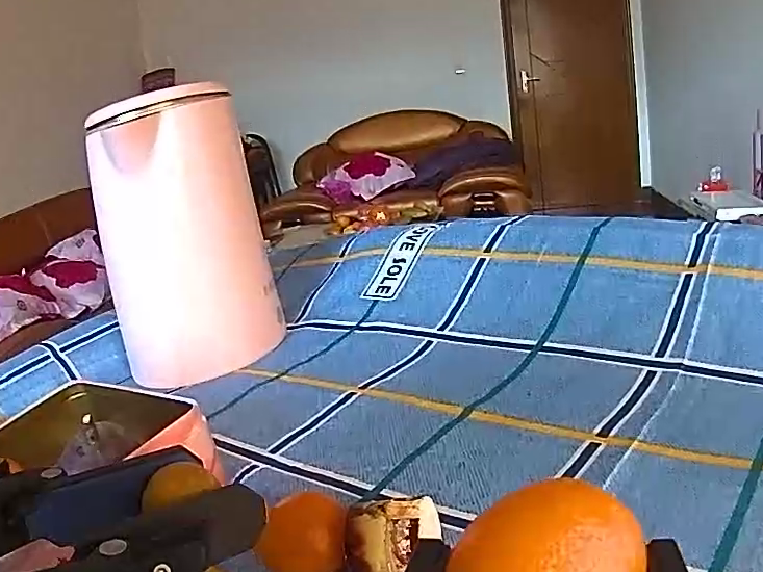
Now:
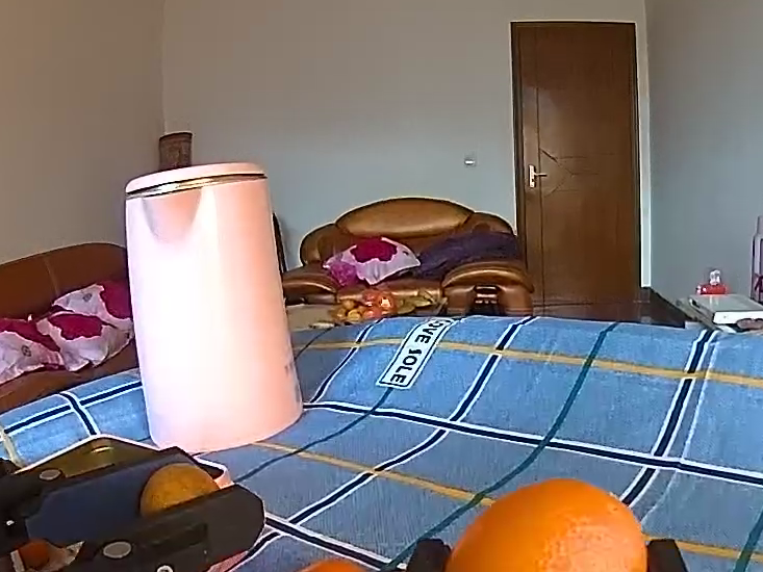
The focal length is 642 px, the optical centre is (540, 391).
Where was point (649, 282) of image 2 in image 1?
[649, 181]
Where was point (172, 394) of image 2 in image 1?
[147, 326]
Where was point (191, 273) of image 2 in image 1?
[155, 201]
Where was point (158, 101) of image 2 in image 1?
[135, 41]
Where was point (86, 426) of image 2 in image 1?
[67, 374]
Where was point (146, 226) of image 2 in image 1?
[106, 158]
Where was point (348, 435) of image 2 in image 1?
[332, 353]
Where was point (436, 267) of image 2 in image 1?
[432, 178]
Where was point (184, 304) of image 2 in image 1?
[152, 234]
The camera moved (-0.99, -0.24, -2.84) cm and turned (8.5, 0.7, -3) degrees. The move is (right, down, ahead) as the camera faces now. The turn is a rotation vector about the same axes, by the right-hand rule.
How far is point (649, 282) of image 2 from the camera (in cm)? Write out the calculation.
Same point in image 1: (649, 181)
Lens distortion: too large to triangulate
Depth: about 460.4 cm
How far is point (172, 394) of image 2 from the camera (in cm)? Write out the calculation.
Same point in image 1: (147, 326)
Lens distortion: too large to triangulate
Depth: about 43.7 cm
